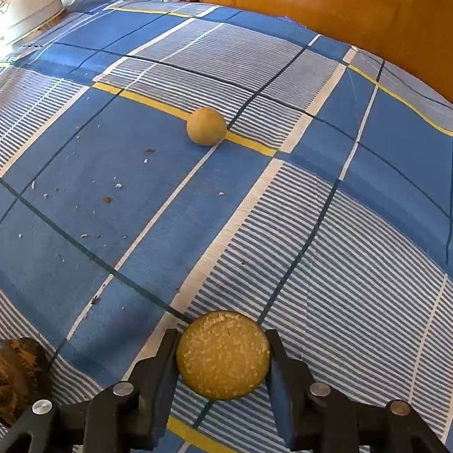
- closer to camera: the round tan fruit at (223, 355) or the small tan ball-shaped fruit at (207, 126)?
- the round tan fruit
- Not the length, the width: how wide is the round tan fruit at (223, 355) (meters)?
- 0.035 m
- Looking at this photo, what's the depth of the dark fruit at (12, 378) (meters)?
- 0.089 m
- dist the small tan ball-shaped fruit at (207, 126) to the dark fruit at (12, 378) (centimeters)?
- 16.6 cm
